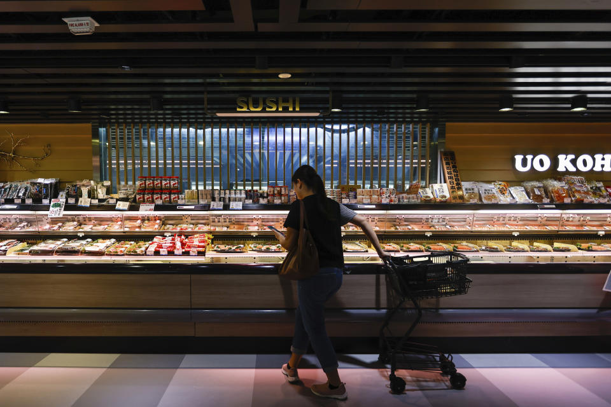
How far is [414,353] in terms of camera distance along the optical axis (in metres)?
3.16

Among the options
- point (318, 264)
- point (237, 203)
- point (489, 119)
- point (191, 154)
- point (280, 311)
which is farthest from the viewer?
point (191, 154)

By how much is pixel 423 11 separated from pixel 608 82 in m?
3.22

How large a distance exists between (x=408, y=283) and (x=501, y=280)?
1.27 m

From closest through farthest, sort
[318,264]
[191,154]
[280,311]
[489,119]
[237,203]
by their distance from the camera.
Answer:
[318,264]
[280,311]
[237,203]
[489,119]
[191,154]

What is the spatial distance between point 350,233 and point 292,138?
3162mm

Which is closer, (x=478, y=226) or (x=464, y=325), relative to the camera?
(x=464, y=325)

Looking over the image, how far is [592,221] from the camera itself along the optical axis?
4.59 metres

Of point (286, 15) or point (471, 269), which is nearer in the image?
point (286, 15)

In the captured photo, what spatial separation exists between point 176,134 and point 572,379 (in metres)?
7.67

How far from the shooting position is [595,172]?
672cm

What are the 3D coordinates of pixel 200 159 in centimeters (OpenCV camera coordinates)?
(-245, -102, 793)

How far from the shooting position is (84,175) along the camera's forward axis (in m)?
6.93

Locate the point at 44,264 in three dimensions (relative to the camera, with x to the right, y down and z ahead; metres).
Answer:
(-2.69, 0.63, 3.52)

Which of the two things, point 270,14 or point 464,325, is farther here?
point 464,325

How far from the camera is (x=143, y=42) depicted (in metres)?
3.23

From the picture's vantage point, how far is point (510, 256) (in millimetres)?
4285

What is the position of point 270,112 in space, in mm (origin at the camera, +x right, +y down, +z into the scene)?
(-458, -1175, 4410)

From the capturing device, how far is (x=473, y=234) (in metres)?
4.62

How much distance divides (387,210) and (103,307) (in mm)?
3385

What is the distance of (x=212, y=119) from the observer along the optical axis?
6531mm

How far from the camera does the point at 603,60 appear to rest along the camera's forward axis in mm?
3758

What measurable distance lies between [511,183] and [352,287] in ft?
16.5
